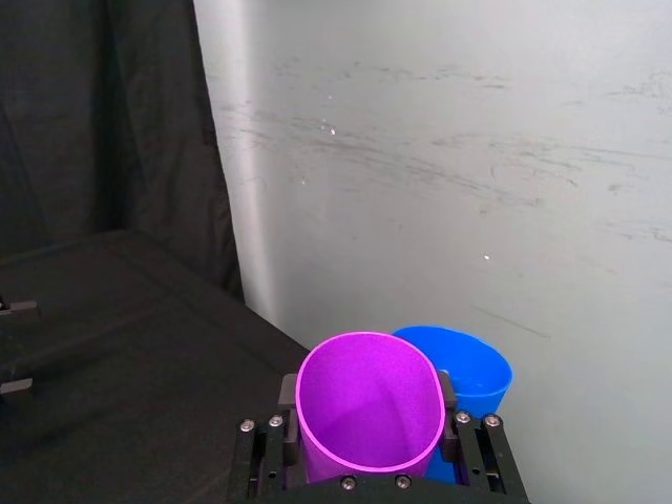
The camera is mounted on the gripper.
Input: Point (412, 264) and point (620, 193): which is further from the camera?
A: point (620, 193)
B: point (412, 264)
Output: B
Input: How far from the camera would you say point (154, 474) is?
A: 0.339 m
B: 0.178 m
C: 0.049 m
D: 0.094 m
Output: A
Input: Compute the norm of the vector from point (274, 276) to point (354, 197).
A: 0.378 m
B: 0.173 m
Output: A
Input: how much further back is point (274, 276) compared to point (229, 440)
A: 0.261 m
B: 0.163 m
C: 0.671 m
D: 0.419 m
Output: C
Input: Length of the straight line joining point (154, 474) and point (412, 264)?
A: 1.042 m
B: 0.491 m
Output: B
Input: What's the distance from my viewpoint to point (354, 197)?
A: 0.754 m
B: 0.375 m
Output: A
Input: Report the point-to-point distance between point (620, 193) and point (18, 202).
A: 0.882 m
B: 1.931 m
Output: A
